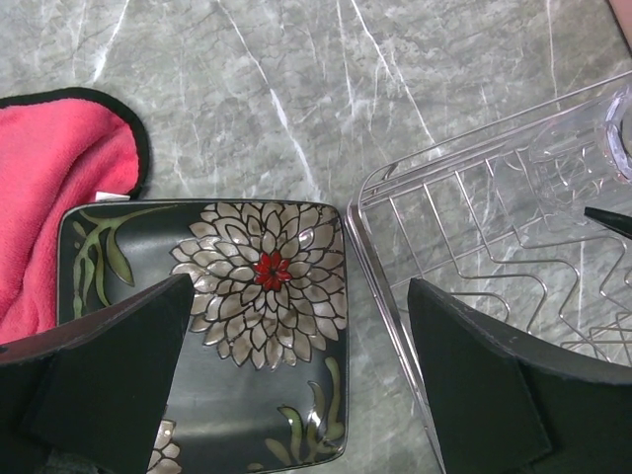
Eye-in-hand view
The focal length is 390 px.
**Hey, quick one: is the dish rack seen at (450, 216) or the square floral plate seen at (258, 405) farther from the gripper's fingertips? Answer in JSON.**
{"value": "dish rack"}

**If the gripper stays put, must the red-pink cloth seen at (66, 148) move to the right to align with it? Answer in JSON.**
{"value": true}

**Using the red-pink cloth seen at (66, 148) as the anchor, which vertical direction in the image is the square floral plate seen at (258, 405)? Answer up or down. Answer in JSON.**
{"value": "down"}

**Does forward motion of 2 inches put the gripper's fingertips on the far side of the point level with the red-pink cloth seen at (66, 148)? Answer in JSON.**
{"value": false}

